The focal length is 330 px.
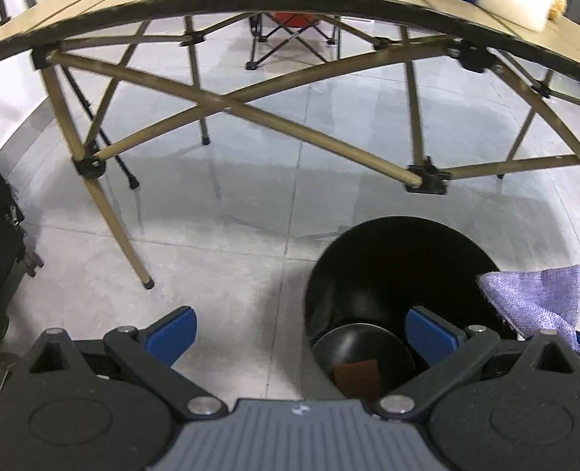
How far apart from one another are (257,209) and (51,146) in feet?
2.540

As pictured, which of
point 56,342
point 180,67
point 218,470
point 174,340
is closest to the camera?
point 218,470

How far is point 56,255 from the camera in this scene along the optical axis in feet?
2.002

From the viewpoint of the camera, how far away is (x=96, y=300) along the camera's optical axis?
1.818ft

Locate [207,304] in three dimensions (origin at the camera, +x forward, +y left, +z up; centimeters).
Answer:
(56.2, 14.6, -12.2)

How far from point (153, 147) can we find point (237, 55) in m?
0.610

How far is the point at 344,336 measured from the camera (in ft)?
1.722

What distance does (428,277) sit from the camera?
1.244 feet

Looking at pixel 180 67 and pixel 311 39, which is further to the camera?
pixel 311 39

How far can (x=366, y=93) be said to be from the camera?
3.259 ft

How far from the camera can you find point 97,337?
510 mm

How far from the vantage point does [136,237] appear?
0.643 metres

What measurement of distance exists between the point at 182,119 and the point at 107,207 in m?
0.197

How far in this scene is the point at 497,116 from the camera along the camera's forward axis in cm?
97.8

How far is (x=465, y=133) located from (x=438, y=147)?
0.519 ft

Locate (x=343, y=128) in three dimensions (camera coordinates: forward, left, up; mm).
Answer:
(870, -148, 297)

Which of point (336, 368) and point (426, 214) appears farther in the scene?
point (426, 214)

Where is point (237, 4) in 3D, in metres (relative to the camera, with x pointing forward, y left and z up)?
(0.149, 0.030, 0.128)

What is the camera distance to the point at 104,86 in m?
1.063

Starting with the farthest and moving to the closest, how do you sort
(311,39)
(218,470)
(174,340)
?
(311,39) → (174,340) → (218,470)

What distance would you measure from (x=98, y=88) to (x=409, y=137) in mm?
1170

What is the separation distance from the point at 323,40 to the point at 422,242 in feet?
4.169

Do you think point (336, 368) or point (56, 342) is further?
point (336, 368)
